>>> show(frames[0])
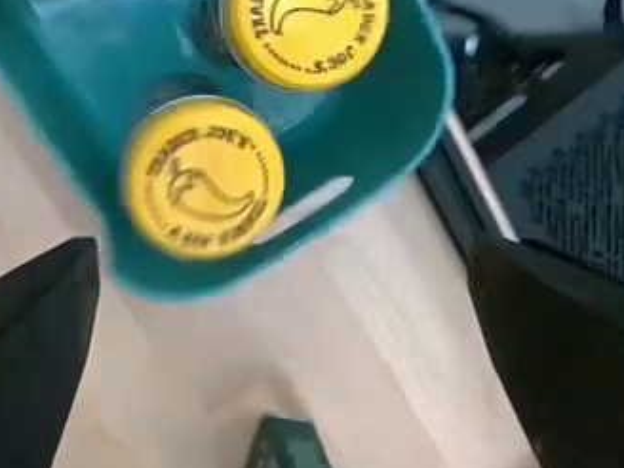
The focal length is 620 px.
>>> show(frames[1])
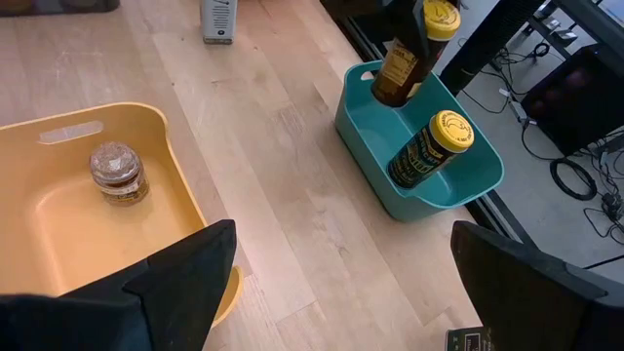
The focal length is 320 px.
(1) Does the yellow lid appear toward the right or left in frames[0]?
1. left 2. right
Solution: 1
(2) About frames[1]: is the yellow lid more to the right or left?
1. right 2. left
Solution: 1
